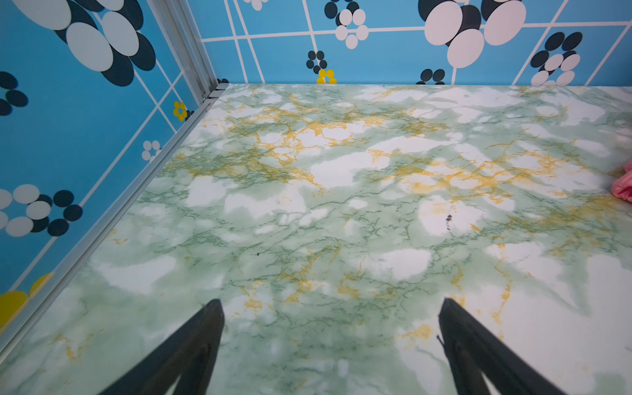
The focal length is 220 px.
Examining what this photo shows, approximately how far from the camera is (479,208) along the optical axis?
0.213 meters

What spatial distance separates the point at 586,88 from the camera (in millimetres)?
345

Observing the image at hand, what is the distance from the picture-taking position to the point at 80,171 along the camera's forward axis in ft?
0.846

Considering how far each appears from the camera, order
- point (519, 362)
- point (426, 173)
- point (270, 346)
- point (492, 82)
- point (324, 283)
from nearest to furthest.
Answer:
point (519, 362), point (270, 346), point (324, 283), point (426, 173), point (492, 82)

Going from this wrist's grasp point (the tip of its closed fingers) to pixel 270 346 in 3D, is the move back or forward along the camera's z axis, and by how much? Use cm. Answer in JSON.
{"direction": "forward", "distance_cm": 5.8}

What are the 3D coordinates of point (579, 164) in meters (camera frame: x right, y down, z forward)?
(0.276, -0.020, 0.243)

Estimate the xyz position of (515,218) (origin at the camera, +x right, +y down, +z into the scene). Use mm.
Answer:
(174, 29, 205)

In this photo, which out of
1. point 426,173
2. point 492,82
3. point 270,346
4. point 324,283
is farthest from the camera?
point 492,82

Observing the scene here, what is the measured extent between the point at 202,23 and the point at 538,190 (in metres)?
0.539

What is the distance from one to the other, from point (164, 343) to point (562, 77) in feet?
1.980

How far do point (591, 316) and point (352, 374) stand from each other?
169 millimetres

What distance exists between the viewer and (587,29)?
1.115 ft

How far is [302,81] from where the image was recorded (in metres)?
0.441

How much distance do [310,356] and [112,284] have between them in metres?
0.175

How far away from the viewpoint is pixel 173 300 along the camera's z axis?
0.173 meters

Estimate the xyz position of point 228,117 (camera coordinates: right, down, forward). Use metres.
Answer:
(-0.156, -0.098, 0.344)

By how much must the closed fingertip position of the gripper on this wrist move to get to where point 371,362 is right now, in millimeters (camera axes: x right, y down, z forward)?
(29, 57, 50)

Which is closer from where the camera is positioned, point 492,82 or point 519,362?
point 519,362

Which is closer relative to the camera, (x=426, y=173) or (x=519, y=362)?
(x=519, y=362)

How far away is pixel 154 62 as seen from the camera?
35.0 centimetres

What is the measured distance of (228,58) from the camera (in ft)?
1.395

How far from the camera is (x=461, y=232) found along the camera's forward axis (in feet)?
0.652

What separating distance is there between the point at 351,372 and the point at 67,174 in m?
0.346

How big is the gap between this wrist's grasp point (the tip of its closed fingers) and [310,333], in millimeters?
78

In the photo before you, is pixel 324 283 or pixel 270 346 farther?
pixel 324 283

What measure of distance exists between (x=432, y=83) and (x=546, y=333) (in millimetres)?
385

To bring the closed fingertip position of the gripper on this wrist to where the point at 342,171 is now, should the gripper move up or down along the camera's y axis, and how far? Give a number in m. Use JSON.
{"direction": "up", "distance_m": 0.065}
